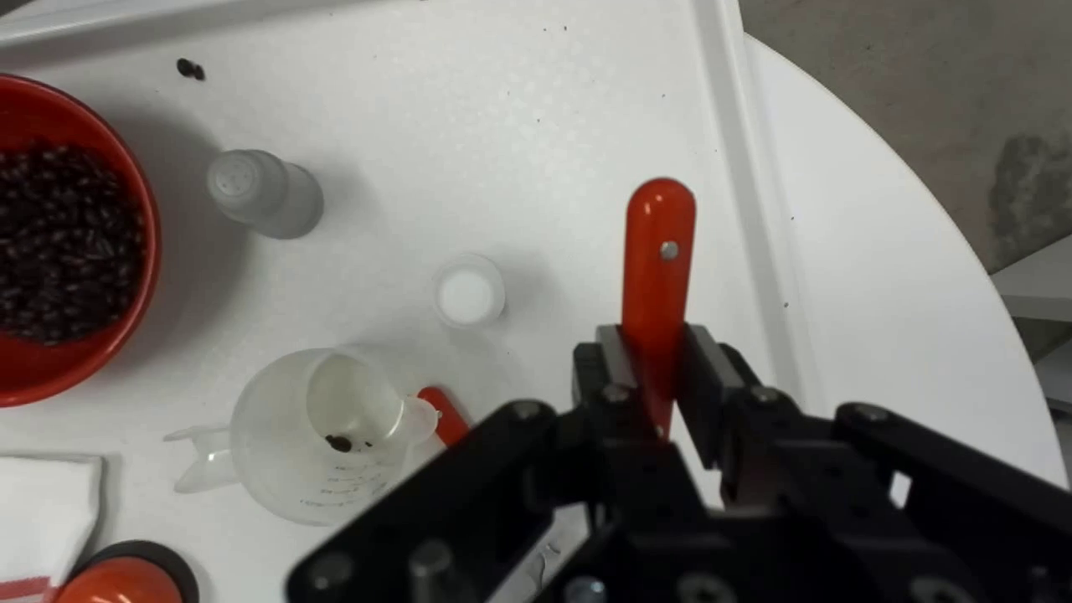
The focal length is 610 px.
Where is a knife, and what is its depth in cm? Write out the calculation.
Pixel: (659, 276)
Edges: (622, 303), (685, 307)
Apparent span = √((685 - 622)² + (307 - 303)²) = 63 px
Physical span ≈ 1.7 cm
Depth = focal length × physical span / apparent span = 610 × 1.7 / 63 = 16.5 cm
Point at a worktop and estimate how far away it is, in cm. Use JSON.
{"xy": [879, 335], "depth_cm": 40.3}
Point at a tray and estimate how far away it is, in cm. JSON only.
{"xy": [520, 126], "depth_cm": 37.2}
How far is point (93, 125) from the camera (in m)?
0.297
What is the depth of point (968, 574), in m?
0.076
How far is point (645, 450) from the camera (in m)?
0.103
